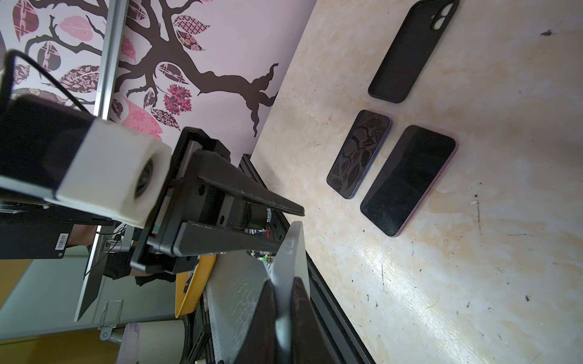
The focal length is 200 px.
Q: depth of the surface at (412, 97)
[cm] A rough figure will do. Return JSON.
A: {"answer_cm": 31}
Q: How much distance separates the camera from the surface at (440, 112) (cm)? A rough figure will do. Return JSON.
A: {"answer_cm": 28}
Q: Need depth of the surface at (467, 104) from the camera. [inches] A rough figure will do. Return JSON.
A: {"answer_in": 10}
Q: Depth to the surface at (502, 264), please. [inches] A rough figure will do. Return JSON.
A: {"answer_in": 8}
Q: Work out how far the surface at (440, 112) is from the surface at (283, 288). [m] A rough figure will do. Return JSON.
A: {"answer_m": 0.31}
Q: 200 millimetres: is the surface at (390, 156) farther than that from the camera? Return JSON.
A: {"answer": true}
